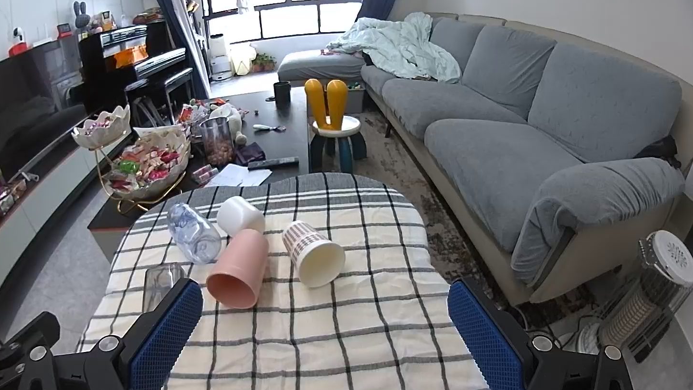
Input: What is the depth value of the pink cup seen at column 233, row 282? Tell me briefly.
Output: Somewhere near 38.8 centimetres.
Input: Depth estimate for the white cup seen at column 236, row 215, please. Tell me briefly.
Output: 47.1 centimetres from the camera.
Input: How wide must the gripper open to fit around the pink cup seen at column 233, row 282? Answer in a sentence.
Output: I'd estimate 6.7 centimetres.
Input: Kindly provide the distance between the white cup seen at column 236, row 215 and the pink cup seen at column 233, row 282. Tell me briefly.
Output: Roughly 12.3 centimetres.
